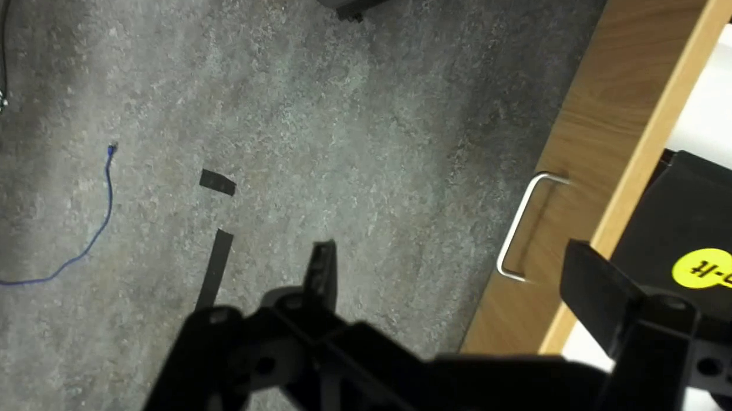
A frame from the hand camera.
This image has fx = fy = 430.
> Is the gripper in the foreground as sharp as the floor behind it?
No, the gripper looks blurrier than the floor.
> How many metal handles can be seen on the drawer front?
Just one
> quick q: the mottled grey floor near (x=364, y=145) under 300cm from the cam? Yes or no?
yes
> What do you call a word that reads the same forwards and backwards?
A palindrome
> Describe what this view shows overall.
The camera looks down past a dark gripper at a mottled grey floor with some dark strips and a thin blue cord on it. On the right is an open wooden drawer with a metal handle, and inside it is a black item with a yellow label.
